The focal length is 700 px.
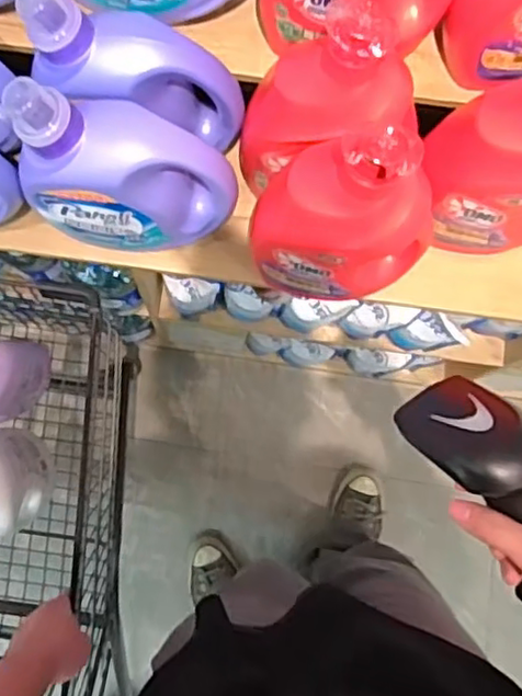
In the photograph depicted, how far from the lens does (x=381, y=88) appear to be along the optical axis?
2.209 ft

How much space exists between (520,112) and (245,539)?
3.846 ft

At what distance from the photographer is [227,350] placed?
1500 millimetres

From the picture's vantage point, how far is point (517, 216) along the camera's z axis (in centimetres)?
80.4

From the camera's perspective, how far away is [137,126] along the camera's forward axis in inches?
27.12

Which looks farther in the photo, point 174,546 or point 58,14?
point 174,546

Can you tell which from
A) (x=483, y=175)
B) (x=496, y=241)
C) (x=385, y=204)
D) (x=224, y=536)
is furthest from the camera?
(x=224, y=536)

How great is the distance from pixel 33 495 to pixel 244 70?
677mm

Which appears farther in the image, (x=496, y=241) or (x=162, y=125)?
(x=496, y=241)

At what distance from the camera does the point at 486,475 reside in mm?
475

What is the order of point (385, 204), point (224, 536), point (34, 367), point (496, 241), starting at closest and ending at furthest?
1. point (385, 204)
2. point (496, 241)
3. point (34, 367)
4. point (224, 536)

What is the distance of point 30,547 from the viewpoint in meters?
1.158

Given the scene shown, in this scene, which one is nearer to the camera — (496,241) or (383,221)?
(383,221)

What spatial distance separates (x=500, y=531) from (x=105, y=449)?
29.79 inches

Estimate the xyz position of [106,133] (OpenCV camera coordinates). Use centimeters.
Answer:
(-15.6, -21.7, 68.3)

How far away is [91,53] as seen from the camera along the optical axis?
678mm

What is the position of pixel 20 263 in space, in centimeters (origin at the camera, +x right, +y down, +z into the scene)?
(-39.2, -13.8, 109.8)

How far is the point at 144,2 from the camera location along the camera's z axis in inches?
29.74

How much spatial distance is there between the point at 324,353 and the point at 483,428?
35.94 inches

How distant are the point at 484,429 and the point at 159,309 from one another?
0.801 meters

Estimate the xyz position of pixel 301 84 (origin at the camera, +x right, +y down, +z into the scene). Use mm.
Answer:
(38, -258, 681)

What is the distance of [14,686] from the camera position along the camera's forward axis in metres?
0.567

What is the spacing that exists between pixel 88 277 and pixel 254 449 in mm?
745
